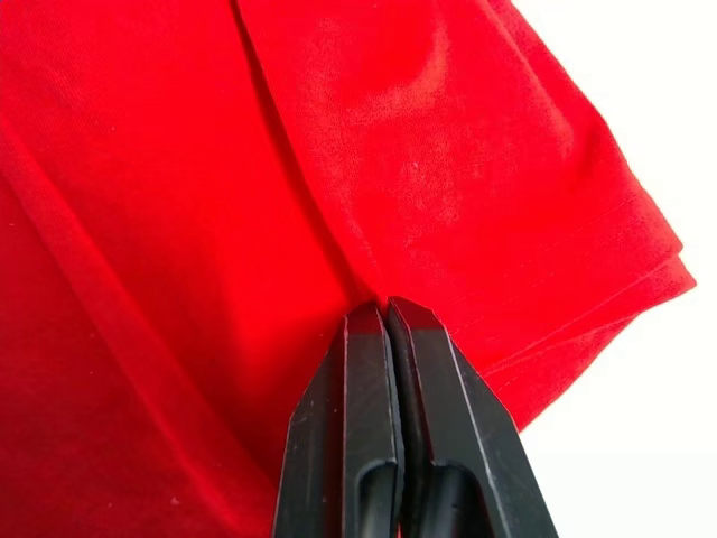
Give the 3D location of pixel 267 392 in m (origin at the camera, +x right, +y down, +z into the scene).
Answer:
(-0.019, 0.026, 0.089)

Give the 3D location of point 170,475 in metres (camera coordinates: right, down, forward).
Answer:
(-0.035, 0.039, 0.082)

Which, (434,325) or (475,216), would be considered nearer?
(434,325)

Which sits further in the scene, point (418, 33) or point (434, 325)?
point (418, 33)

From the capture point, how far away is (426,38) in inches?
4.42

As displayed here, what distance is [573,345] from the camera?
0.106 metres

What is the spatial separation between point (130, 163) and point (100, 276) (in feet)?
0.082

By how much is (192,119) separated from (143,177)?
1.7 cm

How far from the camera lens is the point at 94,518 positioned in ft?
0.269

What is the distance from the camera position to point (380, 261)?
100 mm

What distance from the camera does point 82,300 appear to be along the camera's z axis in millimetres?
88

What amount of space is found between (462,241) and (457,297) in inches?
0.54

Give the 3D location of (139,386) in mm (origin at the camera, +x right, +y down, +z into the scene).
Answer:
(-44, 24, 86)

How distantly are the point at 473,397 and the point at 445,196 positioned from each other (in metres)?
0.057

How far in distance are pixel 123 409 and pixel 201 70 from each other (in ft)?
0.248

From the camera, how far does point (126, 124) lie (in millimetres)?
96

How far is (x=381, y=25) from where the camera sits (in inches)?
4.28

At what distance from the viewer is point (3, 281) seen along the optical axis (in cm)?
8.6

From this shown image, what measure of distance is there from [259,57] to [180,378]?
2.85 inches

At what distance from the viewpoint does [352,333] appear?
7.6cm
